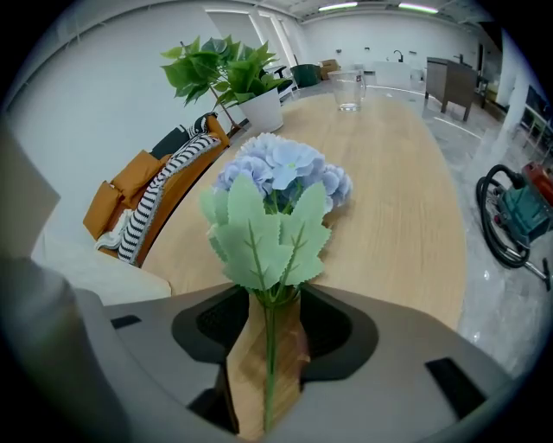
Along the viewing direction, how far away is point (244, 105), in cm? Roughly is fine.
roughly 24 centimetres

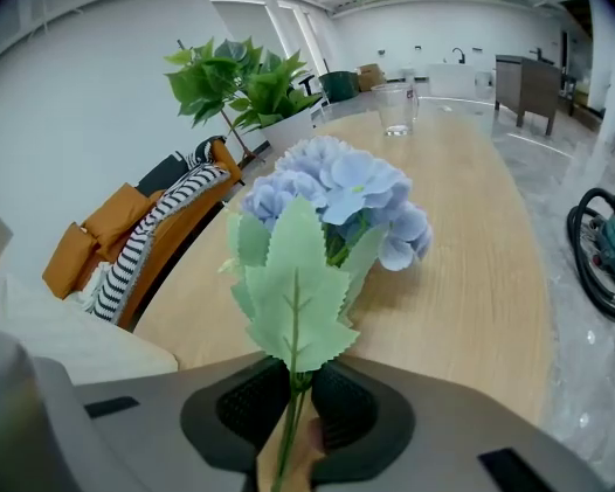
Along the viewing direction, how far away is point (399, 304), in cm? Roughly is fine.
roughly 13 centimetres

